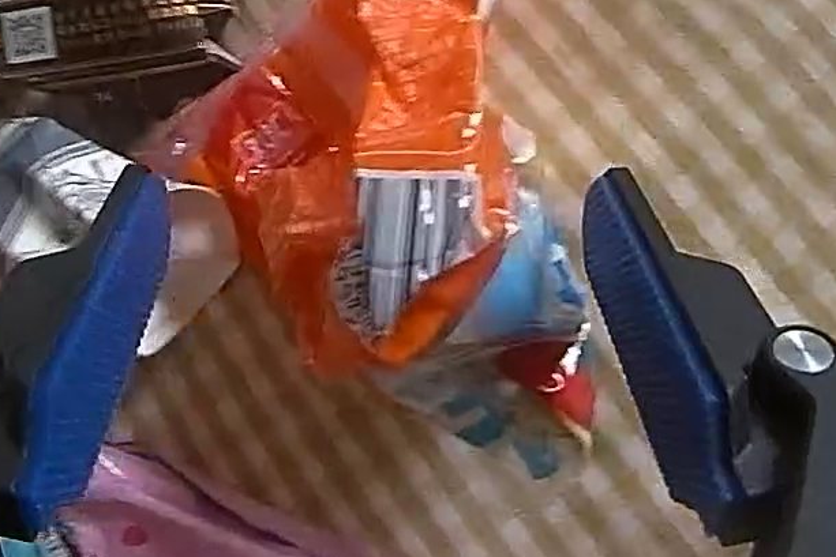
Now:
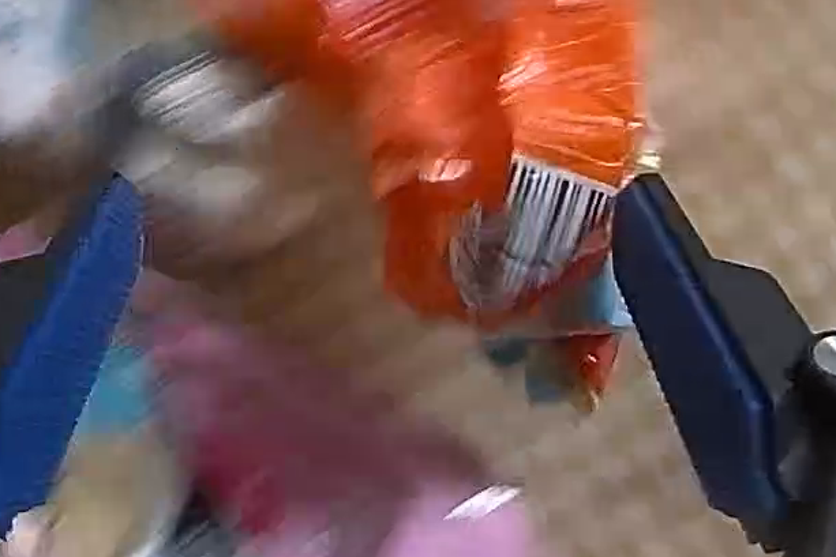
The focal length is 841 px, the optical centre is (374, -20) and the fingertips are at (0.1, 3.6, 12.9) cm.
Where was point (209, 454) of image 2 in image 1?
out of view
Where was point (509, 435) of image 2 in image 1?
[435, 543]
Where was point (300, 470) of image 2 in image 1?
out of view
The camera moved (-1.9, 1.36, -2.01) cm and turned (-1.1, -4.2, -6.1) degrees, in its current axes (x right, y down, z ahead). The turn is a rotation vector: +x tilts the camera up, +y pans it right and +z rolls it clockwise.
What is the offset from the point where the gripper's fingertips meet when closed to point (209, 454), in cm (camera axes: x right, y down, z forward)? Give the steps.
In image 1: out of view, so can't triangulate
Estimated depth: about 15.9 cm
Right of the camera: about -3.6 cm
Down from the camera: about 10.3 cm
Offset = (right, down, depth) - fingertips = (-3.6, 10.3, 15.9) - (0.1, 3.6, 12.9) = (-3.7, 6.7, 3.0) cm
Between the fingers? no
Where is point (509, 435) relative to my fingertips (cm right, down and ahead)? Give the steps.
In image 1: (435, 543)
Lens distortion: too large to triangulate
Estimated depth: about 17.4 cm
Right of the camera: about 3.2 cm
Down from the camera: about 10.7 cm
Offset = (right, down, depth) - fingertips = (3.2, 10.7, 17.4) - (0.1, 3.6, 12.9) = (3.1, 7.1, 4.5) cm
Between the fingers? no
